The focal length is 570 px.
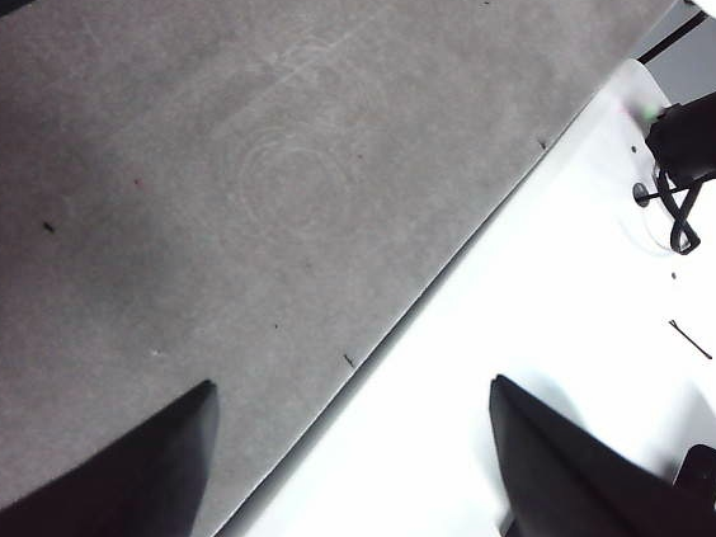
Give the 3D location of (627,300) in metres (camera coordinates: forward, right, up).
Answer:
(0.430, 0.200, -0.023)

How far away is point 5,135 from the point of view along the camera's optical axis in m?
0.249

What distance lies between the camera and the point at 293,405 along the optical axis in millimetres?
295

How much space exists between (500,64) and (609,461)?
0.369 meters

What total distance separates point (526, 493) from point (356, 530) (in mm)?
224

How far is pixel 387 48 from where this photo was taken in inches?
14.13

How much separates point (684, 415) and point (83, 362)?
420mm

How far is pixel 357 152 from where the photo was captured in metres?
0.336

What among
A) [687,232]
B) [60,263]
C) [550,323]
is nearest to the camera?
[60,263]

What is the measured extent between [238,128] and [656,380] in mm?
351

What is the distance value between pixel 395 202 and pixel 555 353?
0.152 m

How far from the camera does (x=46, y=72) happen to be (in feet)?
0.854

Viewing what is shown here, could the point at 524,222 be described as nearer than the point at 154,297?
No

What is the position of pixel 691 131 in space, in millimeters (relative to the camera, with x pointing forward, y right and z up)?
(447, 257, 106)

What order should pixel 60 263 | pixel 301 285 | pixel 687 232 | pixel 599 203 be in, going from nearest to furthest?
1. pixel 60 263
2. pixel 301 285
3. pixel 599 203
4. pixel 687 232

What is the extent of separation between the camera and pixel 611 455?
0.087 m

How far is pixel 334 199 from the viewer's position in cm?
32.4

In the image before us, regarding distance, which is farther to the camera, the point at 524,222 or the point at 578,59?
the point at 578,59

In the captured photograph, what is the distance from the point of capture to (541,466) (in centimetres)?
9.4

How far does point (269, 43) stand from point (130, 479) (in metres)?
0.282

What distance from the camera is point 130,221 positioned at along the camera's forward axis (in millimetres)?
269

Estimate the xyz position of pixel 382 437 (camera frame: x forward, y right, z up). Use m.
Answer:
(0.317, 0.013, -0.092)

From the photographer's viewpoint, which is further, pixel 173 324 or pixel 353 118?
pixel 353 118
